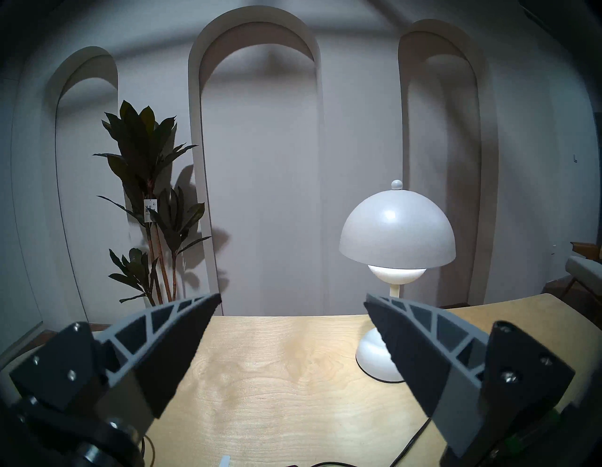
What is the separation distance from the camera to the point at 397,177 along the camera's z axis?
145.6 cm

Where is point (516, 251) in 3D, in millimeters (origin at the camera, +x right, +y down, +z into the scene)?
(1835, 167, 1619)

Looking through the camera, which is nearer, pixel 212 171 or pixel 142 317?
pixel 142 317

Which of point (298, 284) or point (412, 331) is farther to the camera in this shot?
point (298, 284)

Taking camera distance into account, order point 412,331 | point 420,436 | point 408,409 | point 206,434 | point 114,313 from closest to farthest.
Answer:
1. point 412,331
2. point 420,436
3. point 206,434
4. point 408,409
5. point 114,313

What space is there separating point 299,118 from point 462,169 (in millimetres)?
1337

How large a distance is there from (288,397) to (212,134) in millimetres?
1601

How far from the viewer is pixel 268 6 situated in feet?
3.92

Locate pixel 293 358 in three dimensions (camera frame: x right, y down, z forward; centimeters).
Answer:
(-0.7, 24.5, 42.6)

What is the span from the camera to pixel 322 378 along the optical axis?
14.69 inches

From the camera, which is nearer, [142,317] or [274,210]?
[142,317]

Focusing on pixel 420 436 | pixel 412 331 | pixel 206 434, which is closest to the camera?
pixel 412 331

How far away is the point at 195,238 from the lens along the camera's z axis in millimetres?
1452

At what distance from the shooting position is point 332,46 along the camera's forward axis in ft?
4.20

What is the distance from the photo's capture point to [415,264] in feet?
0.90

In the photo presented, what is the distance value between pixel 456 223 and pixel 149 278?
90.05 inches

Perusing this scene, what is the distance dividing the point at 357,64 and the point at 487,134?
3.898 ft

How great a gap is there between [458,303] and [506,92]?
5.978ft

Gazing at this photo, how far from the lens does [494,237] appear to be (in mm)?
1580

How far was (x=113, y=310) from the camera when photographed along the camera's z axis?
5.608 feet

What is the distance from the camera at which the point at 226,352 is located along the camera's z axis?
0.45 meters

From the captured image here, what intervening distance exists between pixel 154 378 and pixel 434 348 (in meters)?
0.09

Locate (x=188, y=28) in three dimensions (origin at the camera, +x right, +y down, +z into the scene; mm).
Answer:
(-679, -1276, 1181)
